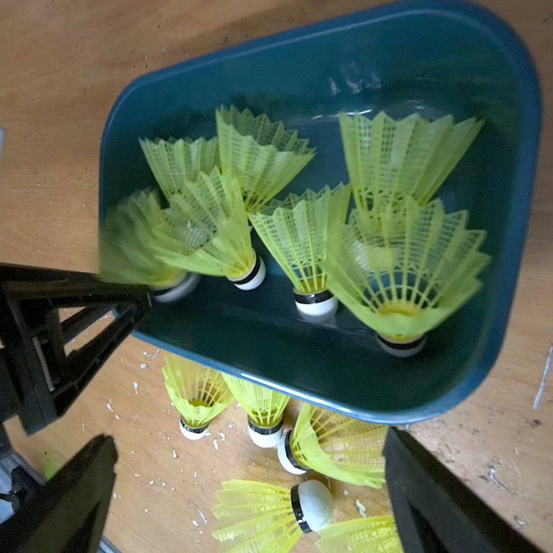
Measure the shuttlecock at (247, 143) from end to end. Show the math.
Actual size ≈ 5.7 cm
Opposite edges: (216, 110), (286, 184)
Size in the image = √((286 − 216)² + (184 − 110)²) = 102 px
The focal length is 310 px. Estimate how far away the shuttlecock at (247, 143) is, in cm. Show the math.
Distance = focal length × actual size ÷ size in the image = 310 × 5.7 ÷ 102 = 17.3 cm
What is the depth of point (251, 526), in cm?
21.5
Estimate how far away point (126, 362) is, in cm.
32.8
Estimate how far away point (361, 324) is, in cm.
19.5
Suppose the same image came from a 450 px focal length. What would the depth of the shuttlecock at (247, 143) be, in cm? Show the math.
Distance = focal length × actual size ÷ size in the image = 450 × 5.7 ÷ 102 = 25.1 cm
